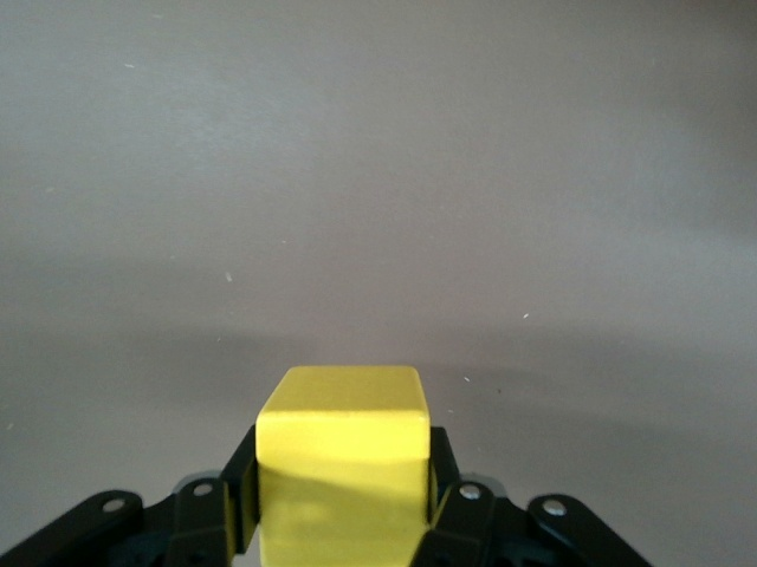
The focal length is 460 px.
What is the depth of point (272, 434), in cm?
13.1
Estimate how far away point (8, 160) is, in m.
0.29
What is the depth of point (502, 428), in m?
0.30
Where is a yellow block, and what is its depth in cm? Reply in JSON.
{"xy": [340, 430], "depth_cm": 13.1}
